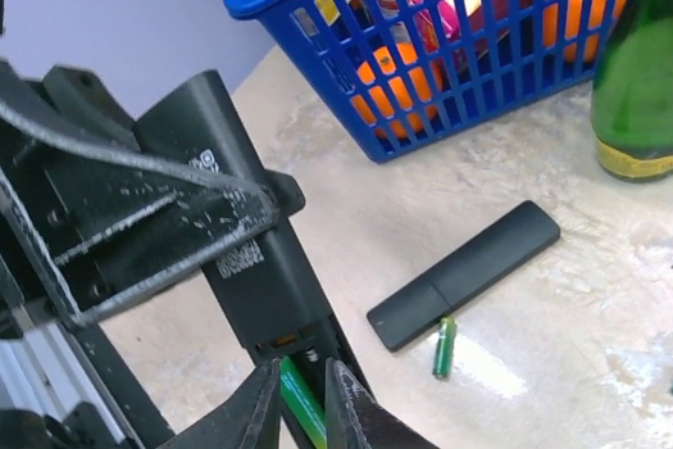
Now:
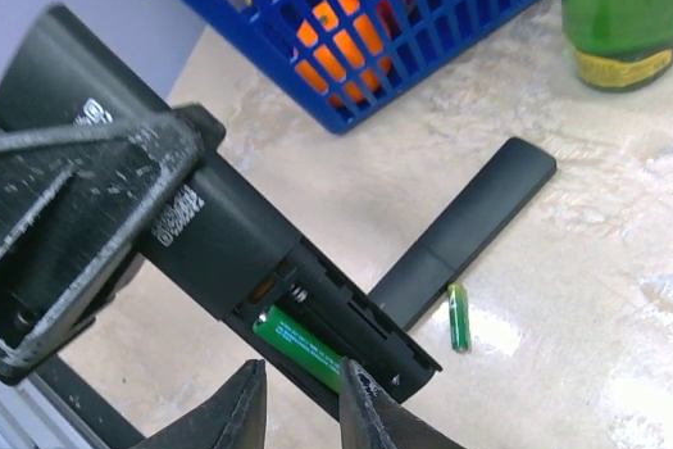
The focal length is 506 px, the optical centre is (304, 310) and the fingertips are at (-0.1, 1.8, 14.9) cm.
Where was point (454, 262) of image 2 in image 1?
[451, 299]
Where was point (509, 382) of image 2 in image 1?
[475, 414]
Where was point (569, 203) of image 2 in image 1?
[564, 269]
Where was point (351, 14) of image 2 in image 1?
[408, 64]
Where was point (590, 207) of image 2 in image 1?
[581, 277]
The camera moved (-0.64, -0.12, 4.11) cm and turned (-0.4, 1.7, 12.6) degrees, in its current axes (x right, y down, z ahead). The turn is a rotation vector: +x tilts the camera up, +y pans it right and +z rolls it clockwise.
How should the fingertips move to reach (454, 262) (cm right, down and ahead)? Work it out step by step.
Match in image 1: (451, 299)
Lens distortion: small
Corrected for the turn = (451, 299) rotated by (0.4, -1.7, -12.6) degrees = (429, 266)
Parallax in x = 429 - 454 = -25 px
Pixels from centre = 429 - 304 = 125 px
Depth = (focal length · move right - pixels from centre · move ahead) / parallax = (506 · (-0.64) - 125 · 4.11) / (-25) = (-323.84 - 513.75) / (-25) = -837.59 / (-25) = 33.5 cm
Right of the camera = (x - centre x) · depth / focal length = (454 - 304) · 33.5 / 506 = 9.9 cm
Down from the camera = (y - centre y) · depth / focal length = (262 - 310) · 33.5 / 506 = -3.2 cm
From the fingertips = (right, down, depth) - fingertips = (9.9, -3.2, 33.5) - (-0.1, 1.8, 14.9) = (10.0, -5.0, 18.6) cm
Between the fingers? no
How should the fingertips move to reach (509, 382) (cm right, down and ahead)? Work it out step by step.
Match in image 1: (475, 414)
Lens distortion: small
Corrected for the turn = (475, 414) rotated by (0.4, -1.7, -12.6) degrees = (476, 372)
Parallax in x = 476 - 509 = -33 px
Pixels from centre = 476 - 304 = 172 px
Depth = (focal length · move right - pixels from centre · move ahead) / parallax = (506 · (-0.64) - 172 · 4.11) / (-33) = (-323.84 - 706.92) / (-33) = -1030.76 / (-33) = 31.2 cm
Right of the camera = (x - centre x) · depth / focal length = (509 - 304) · 31.2 / 506 = 12.6 cm
Down from the camera = (y - centre y) · depth / focal length = (382 - 310) · 31.2 / 506 = 4.4 cm
From the fingertips = (right, down, depth) - fingertips = (12.6, 4.4, 31.2) - (-0.1, 1.8, 14.9) = (12.7, 2.6, 16.3) cm
Between the fingers? no
